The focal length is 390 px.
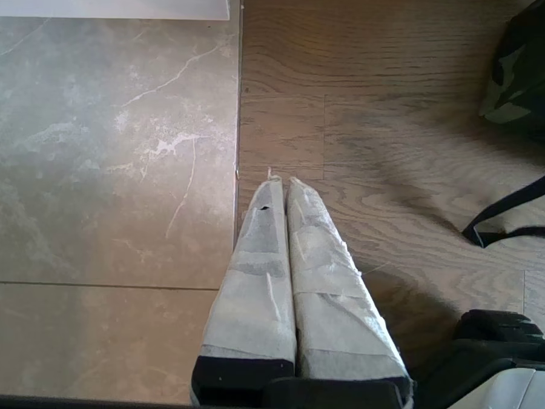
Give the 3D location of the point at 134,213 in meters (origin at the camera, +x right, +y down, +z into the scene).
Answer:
(-0.198, 0.013, 0.558)

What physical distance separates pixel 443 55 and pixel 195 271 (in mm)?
487

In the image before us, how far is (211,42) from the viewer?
583 millimetres

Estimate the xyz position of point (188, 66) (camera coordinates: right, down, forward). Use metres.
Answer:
(-0.123, -0.204, 0.578)

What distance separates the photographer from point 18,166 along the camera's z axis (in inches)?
21.58

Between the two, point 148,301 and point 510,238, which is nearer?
point 148,301

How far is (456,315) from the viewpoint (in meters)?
0.59

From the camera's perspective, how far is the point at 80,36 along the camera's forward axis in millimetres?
566

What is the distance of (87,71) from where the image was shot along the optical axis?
1.852 feet

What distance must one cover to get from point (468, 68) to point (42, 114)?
0.63 metres

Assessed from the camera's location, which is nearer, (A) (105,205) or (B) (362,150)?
(A) (105,205)

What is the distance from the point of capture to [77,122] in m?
0.56

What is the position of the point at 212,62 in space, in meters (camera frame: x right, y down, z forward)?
(-0.089, -0.211, 0.582)

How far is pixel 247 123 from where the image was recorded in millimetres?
583

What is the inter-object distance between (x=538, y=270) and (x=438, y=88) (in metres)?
0.31

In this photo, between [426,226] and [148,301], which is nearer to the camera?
[148,301]

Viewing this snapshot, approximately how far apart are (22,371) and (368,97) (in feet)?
2.12

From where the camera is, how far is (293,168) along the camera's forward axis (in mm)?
585

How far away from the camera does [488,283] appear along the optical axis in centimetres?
59.9

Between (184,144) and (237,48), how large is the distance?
16.4cm

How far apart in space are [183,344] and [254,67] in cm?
41.8
